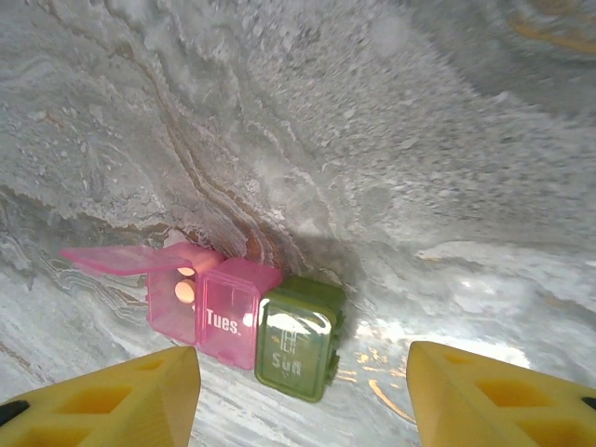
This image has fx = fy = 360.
- How far does the point at (58, 39) sit from the point at (146, 412)? In cm, please. Leave out the unit.
= 18.2
- In this picture, how far from the camera is the point at (390, 104)? In cm, please. Leave out the unit.
= 12.1
- need distance the point at (390, 104) to the point at (130, 176)
In cm, please. Leave out the unit.
= 12.5
